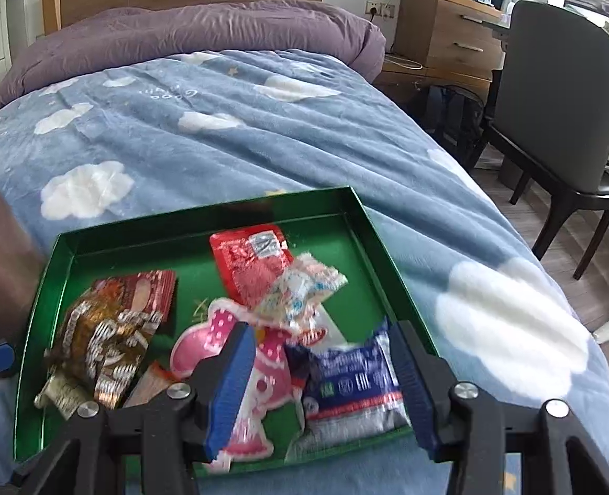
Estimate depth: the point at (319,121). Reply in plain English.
Around 48.5 centimeters.

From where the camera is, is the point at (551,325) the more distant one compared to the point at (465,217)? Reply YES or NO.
NO

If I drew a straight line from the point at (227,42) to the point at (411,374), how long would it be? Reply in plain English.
It's about 112.6 centimeters.

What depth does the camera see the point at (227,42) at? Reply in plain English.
89.8 centimeters from the camera.

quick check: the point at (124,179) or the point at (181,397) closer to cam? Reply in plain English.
The point at (181,397) is closer.

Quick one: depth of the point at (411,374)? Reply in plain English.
It's about 8.3 centimeters away.

